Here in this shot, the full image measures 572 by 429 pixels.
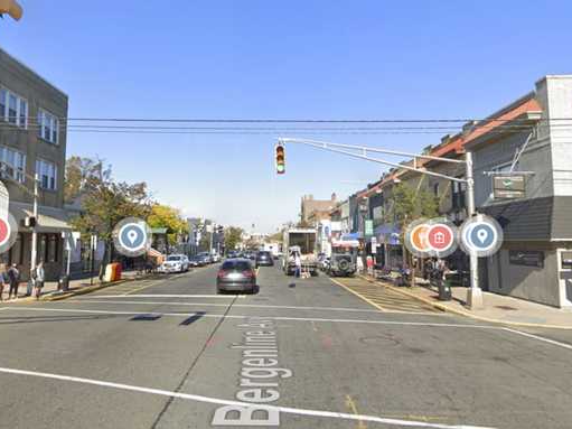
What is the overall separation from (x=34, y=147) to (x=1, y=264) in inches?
483

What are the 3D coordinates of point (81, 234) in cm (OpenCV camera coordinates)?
(-1303, 130, 2856)

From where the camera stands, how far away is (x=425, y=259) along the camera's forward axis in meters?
31.8

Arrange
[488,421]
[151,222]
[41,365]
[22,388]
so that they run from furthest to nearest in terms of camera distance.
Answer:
[151,222]
[41,365]
[22,388]
[488,421]

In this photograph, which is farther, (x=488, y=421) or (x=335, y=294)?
(x=335, y=294)

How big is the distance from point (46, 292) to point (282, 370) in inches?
701

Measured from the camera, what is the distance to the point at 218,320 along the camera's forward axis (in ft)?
42.1

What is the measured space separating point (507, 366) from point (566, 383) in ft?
3.75

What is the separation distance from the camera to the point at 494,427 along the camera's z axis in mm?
5023

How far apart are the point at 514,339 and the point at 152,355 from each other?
28.6 ft

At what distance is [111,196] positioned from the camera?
29.2 metres

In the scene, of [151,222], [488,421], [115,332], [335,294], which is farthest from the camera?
[151,222]

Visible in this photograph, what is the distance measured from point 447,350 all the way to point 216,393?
550 centimetres

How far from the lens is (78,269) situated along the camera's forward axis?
41.8 metres

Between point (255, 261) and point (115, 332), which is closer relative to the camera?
point (115, 332)

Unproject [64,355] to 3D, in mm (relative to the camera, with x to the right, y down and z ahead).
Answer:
(-4213, 2694, 8550)

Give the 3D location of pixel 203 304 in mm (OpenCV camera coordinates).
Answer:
(-3150, 3439, 16949)

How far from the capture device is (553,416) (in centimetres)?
542

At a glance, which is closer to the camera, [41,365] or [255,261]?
[41,365]

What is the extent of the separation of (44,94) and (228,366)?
29.4 m

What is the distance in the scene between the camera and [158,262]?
4421cm

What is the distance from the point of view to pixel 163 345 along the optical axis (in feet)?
30.9

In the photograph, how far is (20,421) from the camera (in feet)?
17.1
